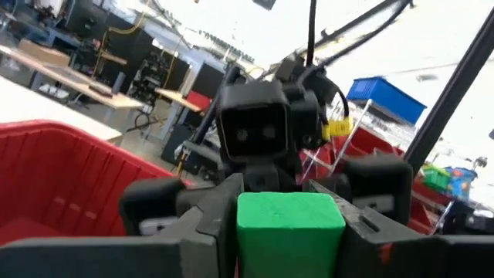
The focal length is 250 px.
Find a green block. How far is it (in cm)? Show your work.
Pixel: (290, 223)
Endpoints: (238, 235), (340, 235)
Apparent size = 340 - 238 = 102 px
True size ≈ 2.9 cm
Depth = focal length · true size / apparent size = 250 · 2.9 / 102 = 7.1 cm
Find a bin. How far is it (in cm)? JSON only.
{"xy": [67, 173], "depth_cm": 44.6}
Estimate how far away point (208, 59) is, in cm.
456.0
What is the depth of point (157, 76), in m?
4.578
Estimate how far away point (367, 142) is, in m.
2.194
